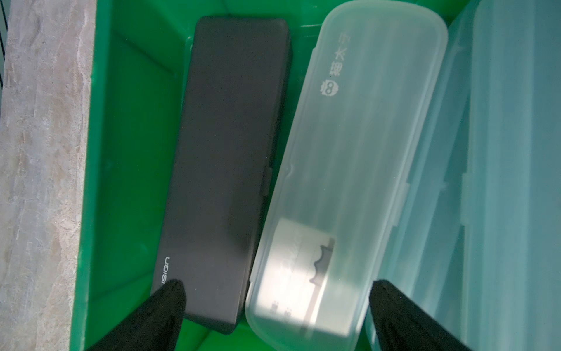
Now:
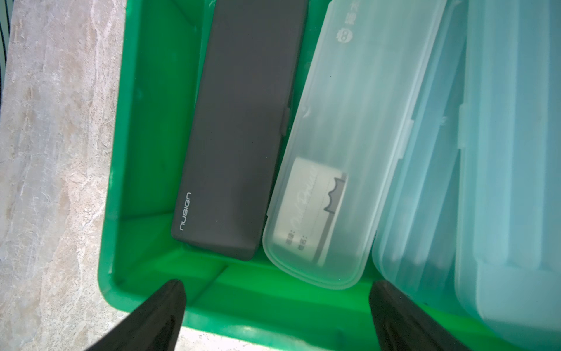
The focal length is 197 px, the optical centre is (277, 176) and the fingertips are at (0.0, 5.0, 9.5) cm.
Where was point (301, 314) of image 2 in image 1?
out of view
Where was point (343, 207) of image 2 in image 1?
[330, 278]
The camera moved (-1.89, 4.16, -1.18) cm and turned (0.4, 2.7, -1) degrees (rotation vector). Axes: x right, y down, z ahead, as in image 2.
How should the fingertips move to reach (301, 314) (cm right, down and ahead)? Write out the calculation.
In image 1: out of view, so can't triangulate
Depth ≈ 11.2 cm
Right of the camera ≈ 1.4 cm
Down from the camera ≈ 7.3 cm
Offset = (right, down, depth) - fingertips = (1.4, 7.3, 11.2) - (0.0, 5.0, 9.5) = (1.4, 2.3, 1.7) cm
Between the fingers? no
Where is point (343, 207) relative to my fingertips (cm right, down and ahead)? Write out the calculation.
In image 1: (330, 278)
Lens distortion: small
Without the rotation = (330, 278) rotated by (-0.4, -2.7, 1) degrees = (319, 279)
Disparity in y = 279 - 207 = 72 px
Pixels from centre = 279 - 176 = 103 px
Depth = (focal length × move down - pixels from centre × move ahead) / disparity = (197 × 4.16 - 103 × (-1.18)) / 72 = (819.52 - (-121.54)) / 72 = 941.06 / 72 = 13.1 cm
Right of the camera ≈ 4.4 cm
Down from the camera ≈ 1.9 cm
Offset = (right, down, depth) - fingertips = (4.4, 1.9, 13.1) - (0.0, 5.0, 9.5) = (4.4, -3.1, 3.6) cm
Between the fingers? no
